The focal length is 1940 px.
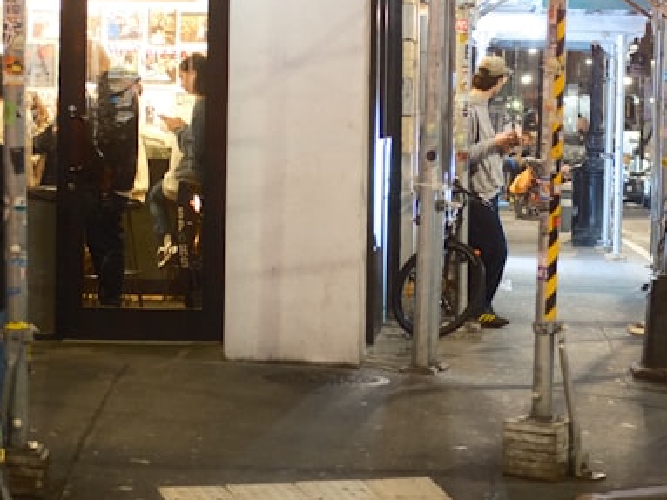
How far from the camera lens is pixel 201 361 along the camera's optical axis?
13.0 meters

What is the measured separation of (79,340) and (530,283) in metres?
8.92

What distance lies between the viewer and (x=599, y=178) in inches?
1054

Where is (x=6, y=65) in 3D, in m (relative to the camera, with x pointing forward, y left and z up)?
(9.11, 1.54, 0.87)

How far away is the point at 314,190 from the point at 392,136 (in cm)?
350

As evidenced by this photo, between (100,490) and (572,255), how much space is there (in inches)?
645

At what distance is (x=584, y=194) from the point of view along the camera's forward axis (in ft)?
88.9

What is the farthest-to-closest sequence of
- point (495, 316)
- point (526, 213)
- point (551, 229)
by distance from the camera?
point (526, 213) → point (495, 316) → point (551, 229)

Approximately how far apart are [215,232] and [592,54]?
16847 millimetres

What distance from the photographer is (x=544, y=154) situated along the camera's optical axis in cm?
1010

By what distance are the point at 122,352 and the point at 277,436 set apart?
2349 millimetres

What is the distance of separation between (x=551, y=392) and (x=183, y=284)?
12.9 ft

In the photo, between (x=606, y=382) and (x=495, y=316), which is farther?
(x=495, y=316)

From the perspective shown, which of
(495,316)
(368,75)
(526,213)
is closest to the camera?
(368,75)

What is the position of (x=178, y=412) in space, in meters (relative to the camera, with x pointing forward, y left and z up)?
(11.54, 0.92, -0.96)

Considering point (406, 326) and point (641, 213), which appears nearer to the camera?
point (406, 326)

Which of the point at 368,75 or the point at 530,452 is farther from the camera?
the point at 368,75

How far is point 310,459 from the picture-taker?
10.6m

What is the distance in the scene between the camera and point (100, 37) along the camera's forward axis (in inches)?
523

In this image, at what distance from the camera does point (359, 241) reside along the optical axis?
42.9ft

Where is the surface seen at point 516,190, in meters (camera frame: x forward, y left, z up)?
(21.91, -2.06, 0.67)

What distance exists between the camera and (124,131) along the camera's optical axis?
43.7 feet

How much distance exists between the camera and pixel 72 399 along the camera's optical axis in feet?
38.2
